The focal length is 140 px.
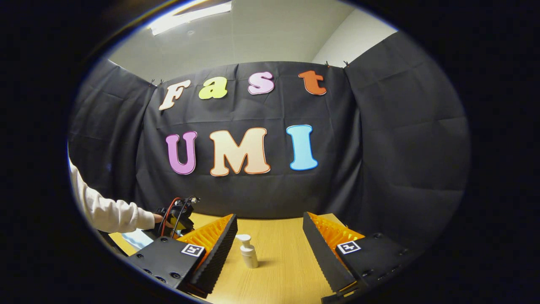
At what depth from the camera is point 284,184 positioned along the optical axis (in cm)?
76.3

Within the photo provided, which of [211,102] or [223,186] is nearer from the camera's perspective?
[223,186]

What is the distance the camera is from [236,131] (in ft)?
2.690

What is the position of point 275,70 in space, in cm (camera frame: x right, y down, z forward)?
(4.2, -82.0, 95.5)

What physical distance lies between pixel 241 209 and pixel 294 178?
393 millimetres

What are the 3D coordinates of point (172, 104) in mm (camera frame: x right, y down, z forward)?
(-867, -515, 893)

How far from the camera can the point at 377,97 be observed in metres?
0.620

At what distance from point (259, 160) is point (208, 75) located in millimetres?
1054

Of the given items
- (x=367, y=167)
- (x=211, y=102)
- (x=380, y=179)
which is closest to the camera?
(x=380, y=179)

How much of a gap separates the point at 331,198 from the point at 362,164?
34.6cm

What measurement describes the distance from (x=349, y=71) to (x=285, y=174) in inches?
45.28

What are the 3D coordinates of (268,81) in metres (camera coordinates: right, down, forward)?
(-0.011, -0.664, 0.930)

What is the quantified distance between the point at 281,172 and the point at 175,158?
0.728 m

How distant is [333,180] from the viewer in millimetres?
777

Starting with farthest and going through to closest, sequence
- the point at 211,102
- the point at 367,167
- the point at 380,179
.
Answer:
the point at 211,102 → the point at 367,167 → the point at 380,179

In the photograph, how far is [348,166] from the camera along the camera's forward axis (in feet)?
2.551

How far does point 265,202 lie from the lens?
2.506 feet

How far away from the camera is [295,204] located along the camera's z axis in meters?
0.760

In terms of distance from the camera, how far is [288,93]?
0.893 metres

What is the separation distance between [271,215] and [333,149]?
1.997 ft

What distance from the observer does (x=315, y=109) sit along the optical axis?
854 mm
